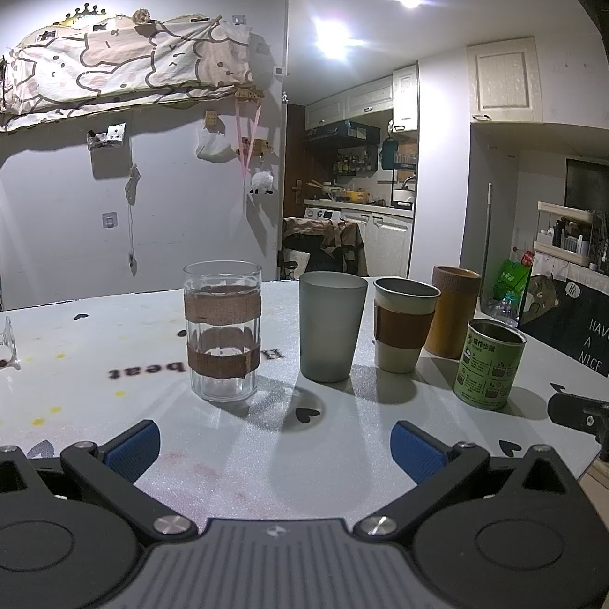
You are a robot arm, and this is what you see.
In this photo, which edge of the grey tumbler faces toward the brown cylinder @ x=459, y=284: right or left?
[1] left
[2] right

2

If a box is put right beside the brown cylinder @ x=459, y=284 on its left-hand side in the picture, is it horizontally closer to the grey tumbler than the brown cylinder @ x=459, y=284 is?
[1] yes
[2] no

1

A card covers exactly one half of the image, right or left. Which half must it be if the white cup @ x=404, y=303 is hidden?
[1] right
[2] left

1

